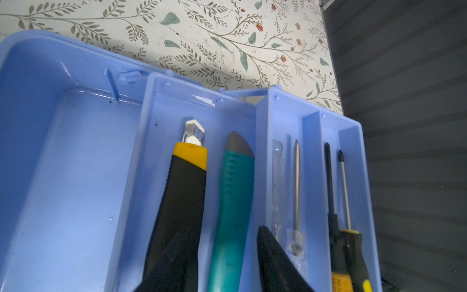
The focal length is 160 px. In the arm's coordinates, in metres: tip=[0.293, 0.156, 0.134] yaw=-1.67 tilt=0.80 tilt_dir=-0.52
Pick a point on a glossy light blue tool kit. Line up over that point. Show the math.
Glossy light blue tool kit: pixel (96, 113)
Where the gripper would land: (201, 220)
Error right in the image: about -0.106 m
Error up in the image: about 0.102 m
Image right, in the arm's axes = (cos(yaw), sin(yaw)) = (cos(-1.67), sin(-1.67)) = (-0.099, -0.995)
Image up, in the arm's axes = (-sin(yaw), cos(yaw)) = (0.995, -0.099)
Move = error right * image right + error up * image up = -0.106 * (-0.099, -0.995) + 0.102 * (0.995, -0.099) = (0.112, 0.095) m
New position = tip + move = (0.293, 0.156) + (0.112, 0.095) = (0.405, 0.251) m
Distance to move = sqrt(0.112^2 + 0.095^2) = 0.147 m
Already lined up (within 0.02 m)? 0.147 >= 0.02, so no
